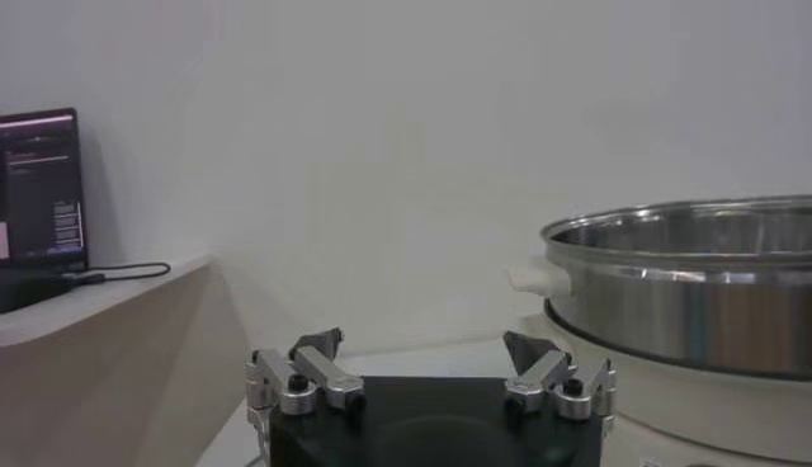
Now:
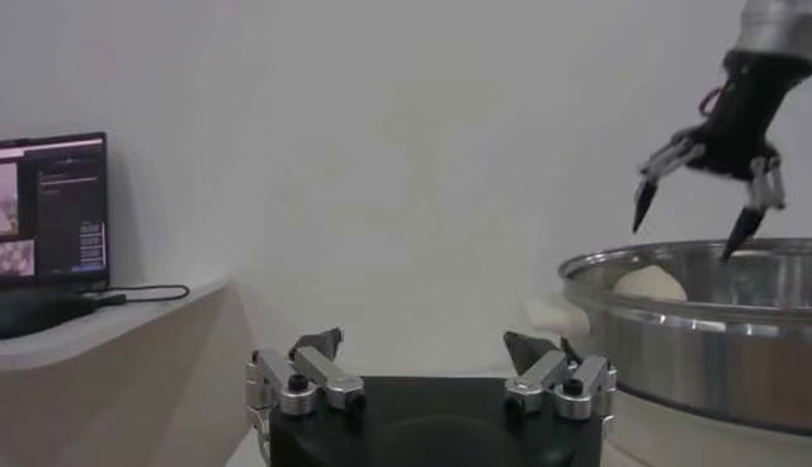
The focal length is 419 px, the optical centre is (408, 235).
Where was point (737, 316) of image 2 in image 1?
[716, 265]
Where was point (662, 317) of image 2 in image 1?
[644, 272]
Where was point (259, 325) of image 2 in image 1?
[245, 303]
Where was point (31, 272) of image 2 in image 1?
[6, 255]
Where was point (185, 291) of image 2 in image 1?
[166, 268]
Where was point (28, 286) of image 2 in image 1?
[4, 267]
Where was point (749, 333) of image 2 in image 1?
[727, 281]
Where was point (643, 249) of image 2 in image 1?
[627, 212]
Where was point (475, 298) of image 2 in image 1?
[461, 270]
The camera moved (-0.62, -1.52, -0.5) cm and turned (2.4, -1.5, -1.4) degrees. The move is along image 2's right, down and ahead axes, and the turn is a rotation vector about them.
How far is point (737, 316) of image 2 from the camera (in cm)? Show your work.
Match in image 1: (716, 265)
Lens distortion: small
Corrected for the turn = (716, 265) rotated by (-2.4, 1.5, 1.4) degrees = (734, 291)
Shift in y = 291 - 316 = -25 px
Pixels from centre = 291 - 235 = 56 px
Depth = (focal length × move down - pixels from centre × move ahead) / shift = (419 × (-1.52) - 56 × (-0.5)) / (-25) = (-636.88 - (-28)) / (-25) = -608.88 / (-25) = 24.4 cm
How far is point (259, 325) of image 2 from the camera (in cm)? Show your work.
Match in image 1: (245, 303)
Lens distortion: small
Corrected for the turn = (245, 303) rotated by (-2.4, 1.5, 1.4) degrees = (255, 317)
Shift in y = 317 - 325 = -8 px, too small to triangulate
Depth by eye ≈ 71.4 cm
